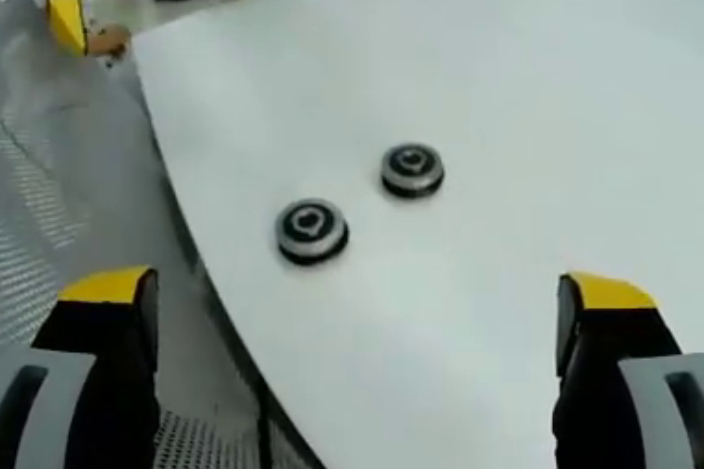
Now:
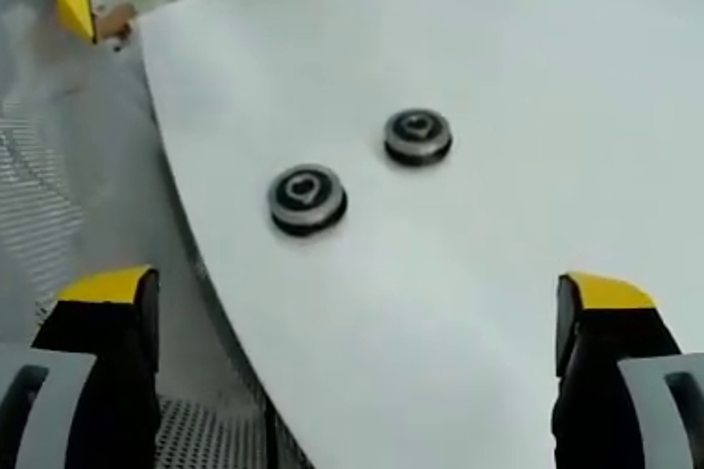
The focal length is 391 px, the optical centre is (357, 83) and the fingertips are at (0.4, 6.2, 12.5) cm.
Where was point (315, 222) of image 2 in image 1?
[319, 253]
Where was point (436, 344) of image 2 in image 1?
[436, 364]
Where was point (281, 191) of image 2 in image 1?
[288, 223]
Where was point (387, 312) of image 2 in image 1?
[389, 335]
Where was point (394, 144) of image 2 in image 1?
[390, 178]
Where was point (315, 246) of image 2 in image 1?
[320, 275]
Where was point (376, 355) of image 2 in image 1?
[381, 373]
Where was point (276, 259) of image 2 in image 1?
[284, 287]
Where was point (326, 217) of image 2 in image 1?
[330, 247]
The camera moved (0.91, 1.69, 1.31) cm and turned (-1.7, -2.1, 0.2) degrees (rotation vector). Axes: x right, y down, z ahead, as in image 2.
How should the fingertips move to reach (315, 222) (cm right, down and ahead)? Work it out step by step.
Match in image 1: (319, 253)
Lens distortion: small
Corrected for the turn = (319, 253) rotated by (1.7, 2.1, -0.2) degrees = (334, 239)
Parallax in x = 334 − 315 = 19 px
Pixels from centre = 334 − 357 = -23 px
Depth = (focal length × move right − pixels from centre × move ahead) ÷ parallax = (391 × 0.91 − (-23) × 1.31) ÷ 19 = (355.81 − (-30.13)) ÷ 19 = 385.94 ÷ 19 = 20.3 cm
Right of the camera ≈ -2.3 cm
Down from the camera ≈ 7.6 cm
From the fingertips = (right, down, depth) − fingertips = (-2.3, 7.6, 20.3) − (0.4, 6.2, 12.5) = (-2.7, 1.4, 7.8) cm
Is that point where the fingertips would close? no
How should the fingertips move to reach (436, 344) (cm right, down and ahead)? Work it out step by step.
Match in image 1: (436, 364)
Lens distortion: too large to triangulate
Estimated depth ≈ 14.2 cm
Right of the camera ≈ 3.5 cm
Down from the camera ≈ 11.5 cm
From the fingertips = (right, down, depth) − fingertips = (3.5, 11.5, 14.2) − (0.4, 6.2, 12.5) = (3.1, 5.3, 1.7) cm
Is that point where the fingertips would close? no
